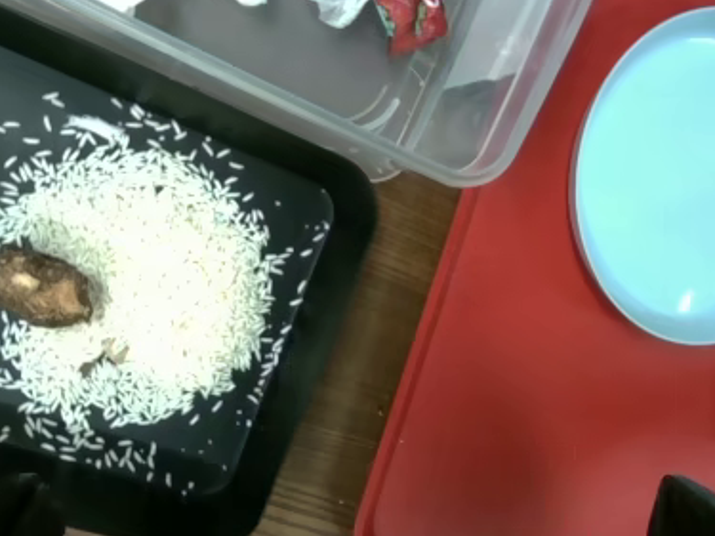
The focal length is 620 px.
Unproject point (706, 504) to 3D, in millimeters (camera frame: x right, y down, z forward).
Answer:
(46, 31, 80)

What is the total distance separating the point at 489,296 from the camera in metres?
0.34

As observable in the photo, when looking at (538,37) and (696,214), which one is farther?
(696,214)

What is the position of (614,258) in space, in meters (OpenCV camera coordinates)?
(0.146, -0.005, 0.350)

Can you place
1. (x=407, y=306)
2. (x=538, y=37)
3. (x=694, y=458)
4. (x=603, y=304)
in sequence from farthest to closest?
(x=694, y=458) → (x=603, y=304) → (x=407, y=306) → (x=538, y=37)

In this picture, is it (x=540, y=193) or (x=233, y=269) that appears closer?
(x=233, y=269)

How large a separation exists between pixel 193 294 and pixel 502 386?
175mm

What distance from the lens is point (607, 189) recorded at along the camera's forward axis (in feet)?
1.13

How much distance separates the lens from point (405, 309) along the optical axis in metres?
0.33

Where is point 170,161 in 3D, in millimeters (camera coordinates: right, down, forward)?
(-85, -48, 282)

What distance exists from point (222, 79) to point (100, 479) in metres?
0.20

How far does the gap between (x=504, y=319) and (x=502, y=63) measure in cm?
14.6

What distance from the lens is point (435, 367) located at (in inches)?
13.02

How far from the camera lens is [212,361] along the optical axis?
0.971ft

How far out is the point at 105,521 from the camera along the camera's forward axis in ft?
0.89

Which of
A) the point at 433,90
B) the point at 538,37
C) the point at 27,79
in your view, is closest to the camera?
the point at 538,37

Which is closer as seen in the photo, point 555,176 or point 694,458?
point 555,176

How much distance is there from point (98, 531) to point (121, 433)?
44 millimetres

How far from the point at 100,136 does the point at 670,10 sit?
0.31 metres

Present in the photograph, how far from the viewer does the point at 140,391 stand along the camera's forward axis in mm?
288

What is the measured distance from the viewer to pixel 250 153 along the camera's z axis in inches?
11.45

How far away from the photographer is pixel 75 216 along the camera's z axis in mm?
273

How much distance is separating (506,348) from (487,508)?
9.4cm
